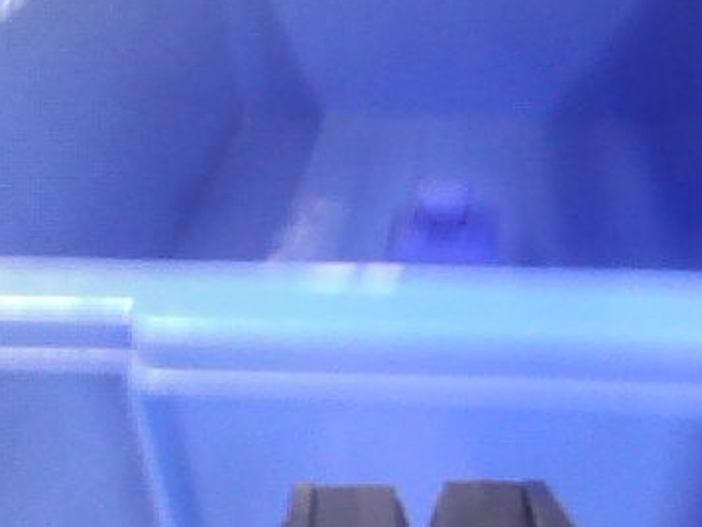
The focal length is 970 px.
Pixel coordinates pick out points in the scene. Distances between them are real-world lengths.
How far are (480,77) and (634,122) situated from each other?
4.08 inches

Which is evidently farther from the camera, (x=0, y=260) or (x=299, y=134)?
(x=299, y=134)

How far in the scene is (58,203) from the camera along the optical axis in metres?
0.386

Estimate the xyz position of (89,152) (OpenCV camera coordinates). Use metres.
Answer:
(-0.108, -0.046, 0.417)

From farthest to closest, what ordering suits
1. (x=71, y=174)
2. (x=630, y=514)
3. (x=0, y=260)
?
(x=71, y=174)
(x=0, y=260)
(x=630, y=514)

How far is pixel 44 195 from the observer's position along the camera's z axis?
0.375 m

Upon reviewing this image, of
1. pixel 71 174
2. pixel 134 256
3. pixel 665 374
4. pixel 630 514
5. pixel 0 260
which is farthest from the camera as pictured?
pixel 134 256

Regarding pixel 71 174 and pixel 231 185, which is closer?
pixel 71 174

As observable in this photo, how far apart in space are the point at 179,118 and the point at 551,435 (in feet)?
1.208

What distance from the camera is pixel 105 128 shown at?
434 mm

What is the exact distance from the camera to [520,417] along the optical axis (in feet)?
0.690

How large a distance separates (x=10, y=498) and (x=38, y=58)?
7.41 inches

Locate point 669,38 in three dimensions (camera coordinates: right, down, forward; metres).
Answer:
(0.200, -0.142, 0.605)

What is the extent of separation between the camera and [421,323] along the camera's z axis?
0.194 meters

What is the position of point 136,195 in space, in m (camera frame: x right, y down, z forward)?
(-0.101, -0.032, 0.470)

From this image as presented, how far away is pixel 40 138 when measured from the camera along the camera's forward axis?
1.223 ft

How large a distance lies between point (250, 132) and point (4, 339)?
1.447 feet

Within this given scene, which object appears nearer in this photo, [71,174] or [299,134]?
[71,174]

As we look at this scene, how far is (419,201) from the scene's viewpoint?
418 mm

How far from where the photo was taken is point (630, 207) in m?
0.537

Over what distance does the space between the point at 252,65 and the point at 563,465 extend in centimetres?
47.6

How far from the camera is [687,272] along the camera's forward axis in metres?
0.479

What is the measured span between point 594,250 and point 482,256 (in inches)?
5.11
